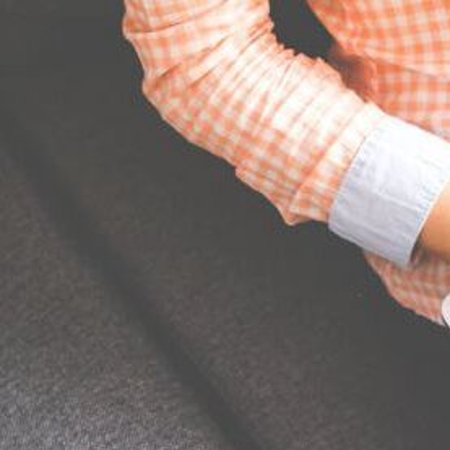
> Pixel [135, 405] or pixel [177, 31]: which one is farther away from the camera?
pixel [135, 405]
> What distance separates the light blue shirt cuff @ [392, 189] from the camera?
~863mm
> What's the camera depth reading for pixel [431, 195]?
~867mm
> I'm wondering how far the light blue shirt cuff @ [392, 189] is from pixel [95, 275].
~240mm
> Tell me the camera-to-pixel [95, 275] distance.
~990mm
